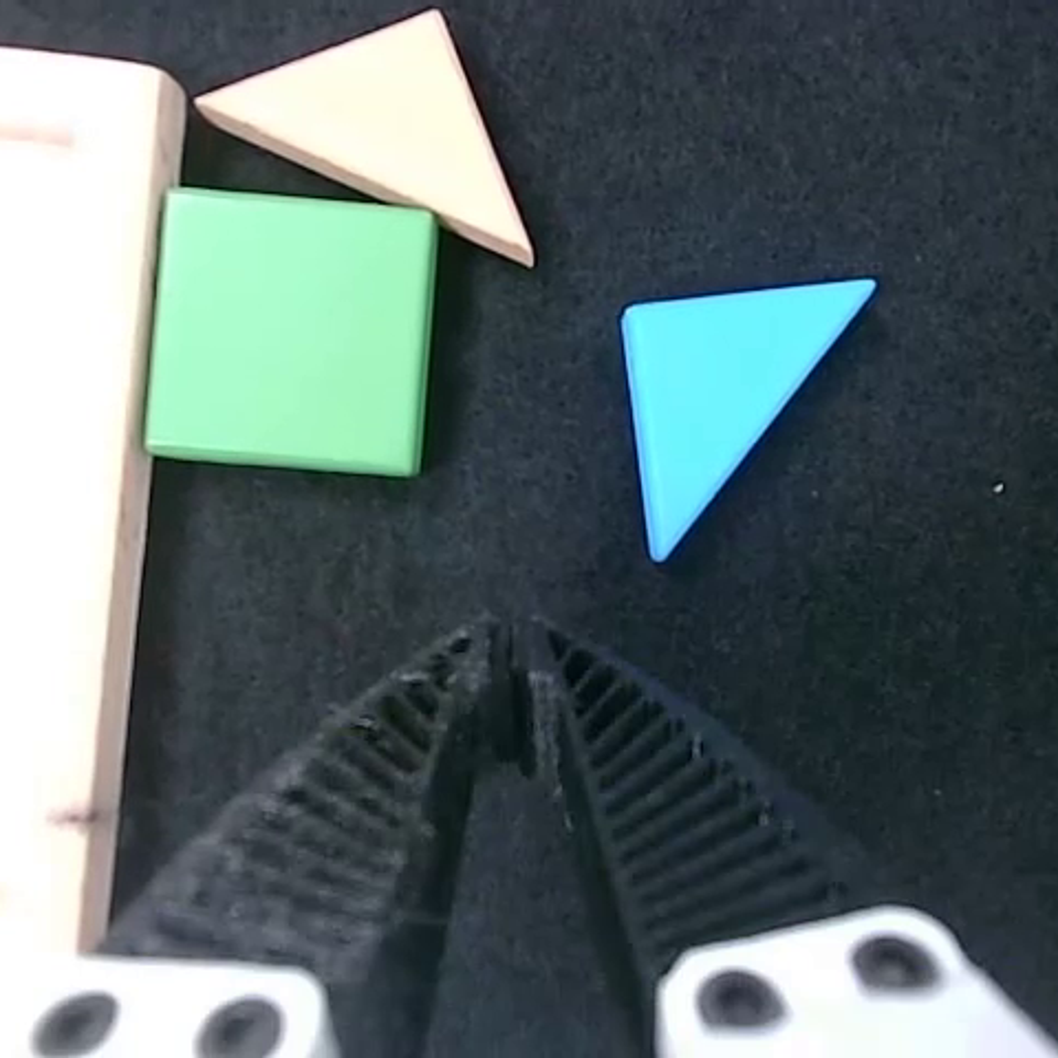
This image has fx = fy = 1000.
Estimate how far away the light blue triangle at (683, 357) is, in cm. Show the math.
Actual span ≈ 2.5 cm
Edge pixels: (623, 310), (769, 424)
Span in pixels = √((769 - 623)² + (424 - 310)²) = 185 px
Depth = focal length × actual span / span in pixels = 1000 × 2.5 / 185 = 13.5 cm
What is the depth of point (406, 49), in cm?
13.7
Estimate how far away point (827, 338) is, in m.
0.136
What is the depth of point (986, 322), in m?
0.144
